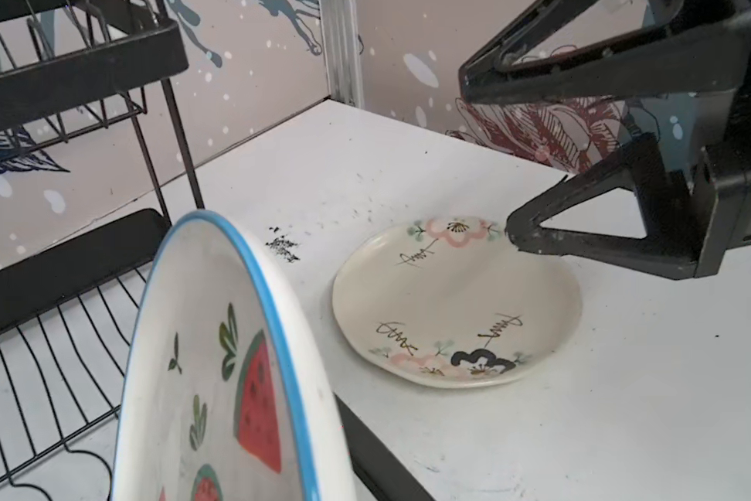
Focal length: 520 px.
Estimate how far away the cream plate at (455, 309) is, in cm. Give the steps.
True size ~ 19.4 cm
Edge pixels: (333, 311), (579, 292)
Size in the image = sqrt((579 - 333)**2 + (311 - 292)**2) = 247 px
Depth = focal length * true size / size in the image = 520 * 19.4 / 247 = 40.8 cm
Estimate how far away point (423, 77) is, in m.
0.735
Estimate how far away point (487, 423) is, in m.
0.357
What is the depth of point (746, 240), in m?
0.201
